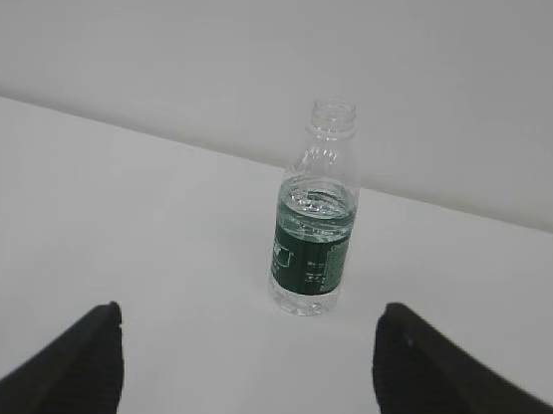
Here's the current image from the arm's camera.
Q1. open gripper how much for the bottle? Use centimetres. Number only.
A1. 5.7

